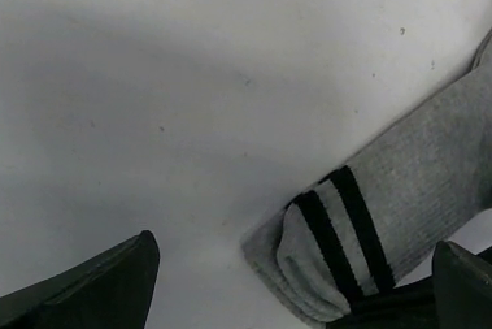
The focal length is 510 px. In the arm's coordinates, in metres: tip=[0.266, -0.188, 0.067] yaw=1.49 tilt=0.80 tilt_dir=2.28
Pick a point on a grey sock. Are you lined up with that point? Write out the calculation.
Grey sock: at (478, 141)
Going straight down, the gripper lands at: (210, 194)
Offset right in the picture ≈ 0.148 m
Offset up in the picture ≈ 0.002 m
Picture right, in the arm's axes = (cos(yaw), sin(yaw)) = (cos(1.49), sin(1.49)) = (0.081, 0.997)
Picture up, in the arm's axes = (-sin(yaw), cos(yaw)) = (-0.997, 0.081)
Move = offset right · picture right + offset up · picture up = 0.148 · (0.081, 0.997) + 0.002 · (-0.997, 0.081) = (0.010, 0.148) m
Target = tip + move = (0.266, -0.188) + (0.010, 0.148) = (0.276, -0.040) m
Length of the move = √(0.010² + 0.148²) = 0.148 m
Lined up (within 0.02 m)? 0.148 ≥ 0.02, so no
